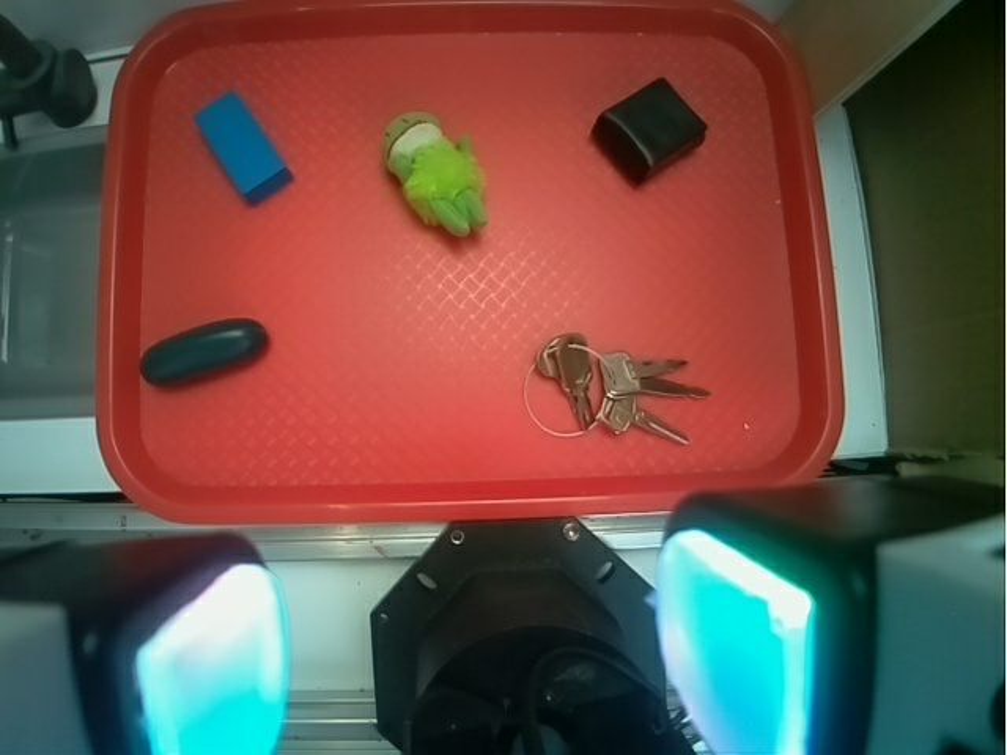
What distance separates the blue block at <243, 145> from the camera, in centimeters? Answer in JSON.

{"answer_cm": 28.0}

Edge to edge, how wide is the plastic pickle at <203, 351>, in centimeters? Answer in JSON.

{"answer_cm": 2.6}

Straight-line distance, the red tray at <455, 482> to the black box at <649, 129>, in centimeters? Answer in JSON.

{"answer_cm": 22.4}

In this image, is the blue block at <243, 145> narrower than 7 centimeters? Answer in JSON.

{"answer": true}

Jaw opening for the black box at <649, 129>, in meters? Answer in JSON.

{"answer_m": 0.053}

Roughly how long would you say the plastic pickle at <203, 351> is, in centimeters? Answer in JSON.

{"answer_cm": 7.0}

